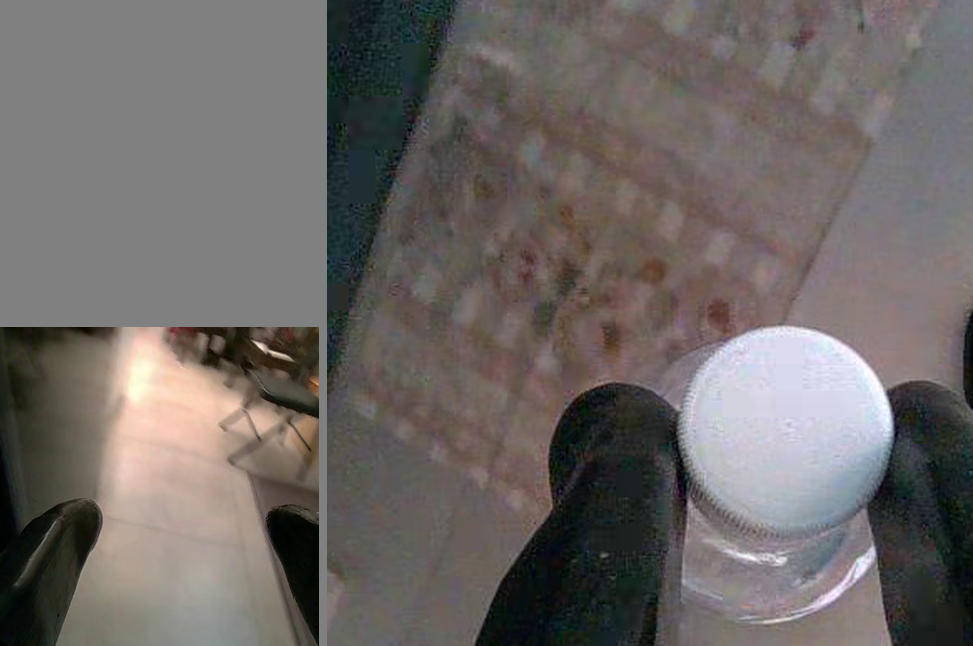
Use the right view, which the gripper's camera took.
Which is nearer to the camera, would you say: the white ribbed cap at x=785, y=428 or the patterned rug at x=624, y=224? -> The white ribbed cap
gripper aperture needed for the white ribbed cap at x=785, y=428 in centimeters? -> Approx. 2.7 centimetres
